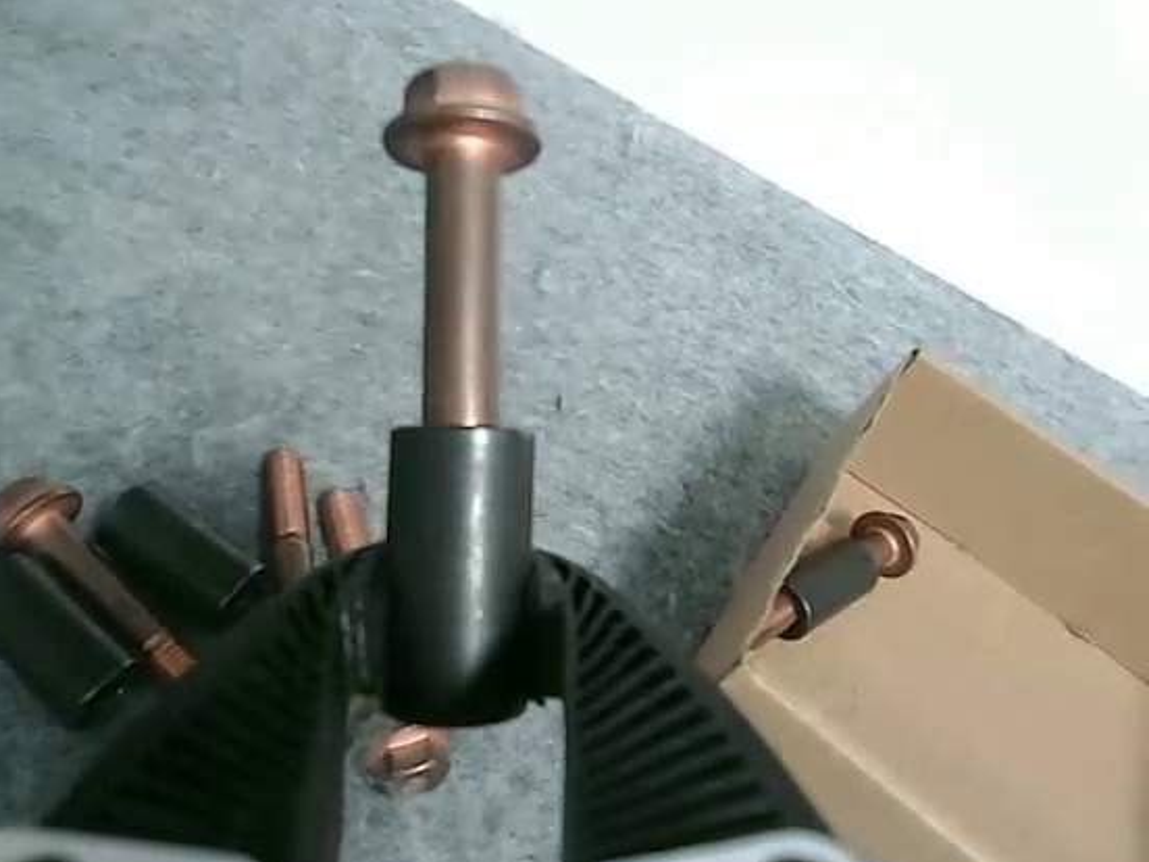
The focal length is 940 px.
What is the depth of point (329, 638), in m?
0.105
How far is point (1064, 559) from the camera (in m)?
0.289
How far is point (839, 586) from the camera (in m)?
0.257
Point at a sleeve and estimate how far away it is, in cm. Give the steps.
Location: (461, 509)
Opposite edges: (455, 725), (461, 428)
Span in the image = sqrt((461 - 455)**2 + (725 - 428)**2) = 297 px
True span ~ 3.5 cm
Depth = focal length * true span / span in the image = 940 * 3.5 / 297 = 11.1 cm
